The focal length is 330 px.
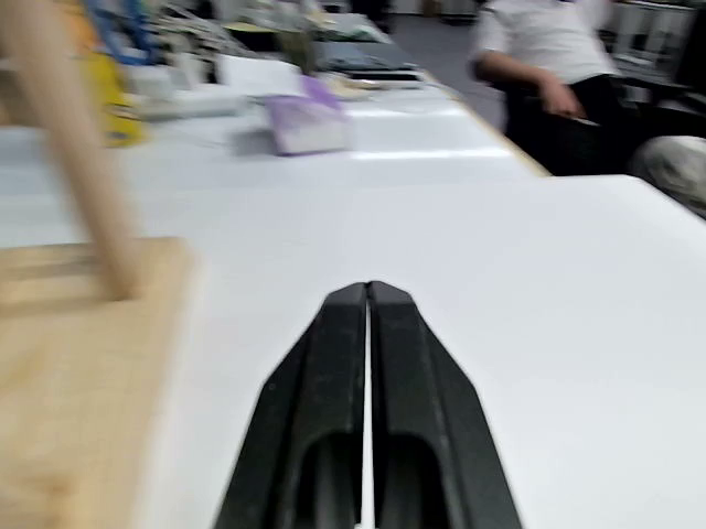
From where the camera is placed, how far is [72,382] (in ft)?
0.584

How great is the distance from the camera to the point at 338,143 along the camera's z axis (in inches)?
17.41

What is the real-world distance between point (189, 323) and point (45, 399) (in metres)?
0.075

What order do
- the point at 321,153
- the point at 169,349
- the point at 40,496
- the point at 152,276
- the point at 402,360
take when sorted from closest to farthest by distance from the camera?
the point at 402,360
the point at 40,496
the point at 169,349
the point at 152,276
the point at 321,153

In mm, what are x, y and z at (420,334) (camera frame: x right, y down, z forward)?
(13, 12, 70)

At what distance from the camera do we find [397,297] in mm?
81

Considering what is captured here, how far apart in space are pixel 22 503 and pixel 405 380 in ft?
0.592

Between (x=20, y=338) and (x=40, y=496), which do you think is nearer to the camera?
(x=40, y=496)

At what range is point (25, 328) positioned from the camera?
0.666 feet

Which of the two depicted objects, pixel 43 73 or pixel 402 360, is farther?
pixel 43 73

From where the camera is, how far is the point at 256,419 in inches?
2.37

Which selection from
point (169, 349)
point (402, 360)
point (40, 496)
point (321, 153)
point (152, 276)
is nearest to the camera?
point (402, 360)

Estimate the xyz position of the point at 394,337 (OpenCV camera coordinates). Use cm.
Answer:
(0.7, 1.2, 6.9)

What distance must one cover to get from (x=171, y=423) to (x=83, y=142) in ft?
0.479

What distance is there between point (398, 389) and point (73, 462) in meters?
0.173

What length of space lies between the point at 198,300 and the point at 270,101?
30.0cm

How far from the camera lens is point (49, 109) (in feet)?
0.498

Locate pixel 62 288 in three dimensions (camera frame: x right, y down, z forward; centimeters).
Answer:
(-20.4, 0.6, 23.0)

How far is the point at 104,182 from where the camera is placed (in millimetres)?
182

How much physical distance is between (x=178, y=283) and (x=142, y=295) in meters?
0.022

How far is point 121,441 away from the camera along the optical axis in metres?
0.157

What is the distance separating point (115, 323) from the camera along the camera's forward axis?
20.9 centimetres

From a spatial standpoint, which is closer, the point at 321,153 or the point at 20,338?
the point at 20,338
